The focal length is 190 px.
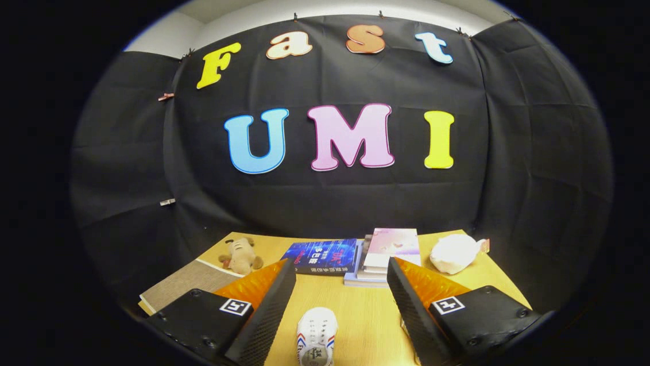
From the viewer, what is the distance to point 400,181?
0.773 metres

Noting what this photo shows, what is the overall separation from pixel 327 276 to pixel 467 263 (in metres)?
0.442

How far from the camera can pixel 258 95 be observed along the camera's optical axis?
0.769 meters

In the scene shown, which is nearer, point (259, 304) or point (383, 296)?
point (259, 304)

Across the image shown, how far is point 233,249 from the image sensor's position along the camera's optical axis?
0.629 metres

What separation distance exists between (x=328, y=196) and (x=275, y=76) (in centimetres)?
70.2

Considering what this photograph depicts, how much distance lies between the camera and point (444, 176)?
742mm

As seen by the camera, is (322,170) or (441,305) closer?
(441,305)

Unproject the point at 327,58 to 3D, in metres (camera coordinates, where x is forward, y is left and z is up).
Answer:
(0.688, 0.007, 0.658)

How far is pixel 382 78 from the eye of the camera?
0.690 metres

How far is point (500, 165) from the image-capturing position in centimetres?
64.9

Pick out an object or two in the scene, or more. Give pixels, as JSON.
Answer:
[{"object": "flat board", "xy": [188, 283]}]

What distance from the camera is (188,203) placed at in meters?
0.944

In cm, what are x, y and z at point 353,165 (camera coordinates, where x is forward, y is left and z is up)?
(78.6, -11.9, 8.7)

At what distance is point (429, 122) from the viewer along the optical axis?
0.711m

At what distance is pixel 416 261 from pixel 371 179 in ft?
1.480

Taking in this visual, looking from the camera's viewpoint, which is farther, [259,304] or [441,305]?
[259,304]

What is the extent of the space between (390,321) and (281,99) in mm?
989
